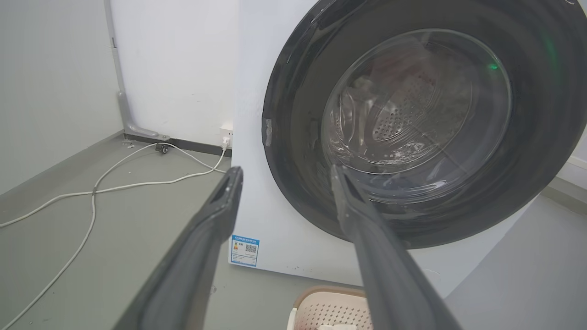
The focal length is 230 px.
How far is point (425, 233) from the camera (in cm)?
44.9
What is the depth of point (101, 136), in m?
0.946
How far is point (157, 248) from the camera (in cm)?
66.1
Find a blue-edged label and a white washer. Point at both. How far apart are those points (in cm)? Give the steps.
Blue-edged label: pixel (245, 245), depth ≈ 57.3 cm
White washer: pixel (298, 250), depth ≈ 56.4 cm
Difference across the image ≈ 13.6 cm
Depth difference = 57.3 − 56.4 = 0.9 cm
Total distance = √(difference across the image² + depth difference²) = √(13.6² + 0.9²) = 13.6 cm
